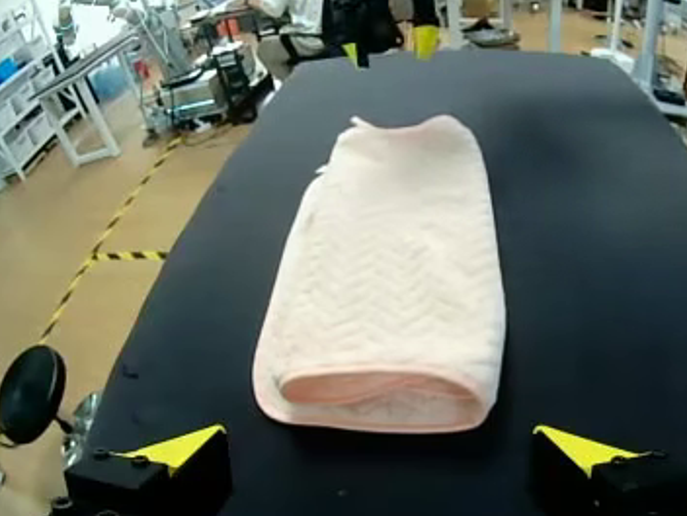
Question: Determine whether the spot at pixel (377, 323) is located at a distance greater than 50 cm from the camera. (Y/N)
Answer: N.

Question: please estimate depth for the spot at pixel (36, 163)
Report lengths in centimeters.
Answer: Close to 303.4 cm.

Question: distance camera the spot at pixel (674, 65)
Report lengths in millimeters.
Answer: It's 2138 mm away.

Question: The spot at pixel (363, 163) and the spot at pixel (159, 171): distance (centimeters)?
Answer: Looks like 206.4 cm.

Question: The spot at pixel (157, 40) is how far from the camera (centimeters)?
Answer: 223.9 cm or so.

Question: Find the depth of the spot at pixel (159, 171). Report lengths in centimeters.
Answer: The depth is 217.2 cm.

